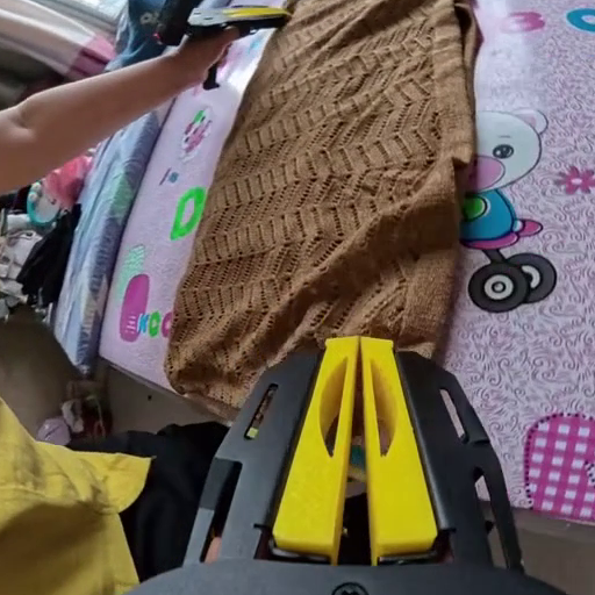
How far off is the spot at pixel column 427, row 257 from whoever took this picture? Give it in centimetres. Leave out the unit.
29
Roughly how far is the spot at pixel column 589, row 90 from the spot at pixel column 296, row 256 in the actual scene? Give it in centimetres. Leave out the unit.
40
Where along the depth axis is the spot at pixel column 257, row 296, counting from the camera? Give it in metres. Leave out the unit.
0.42
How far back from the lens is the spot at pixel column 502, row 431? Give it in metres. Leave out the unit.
0.22
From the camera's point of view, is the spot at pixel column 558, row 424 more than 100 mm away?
yes
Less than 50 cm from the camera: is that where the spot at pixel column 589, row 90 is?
yes
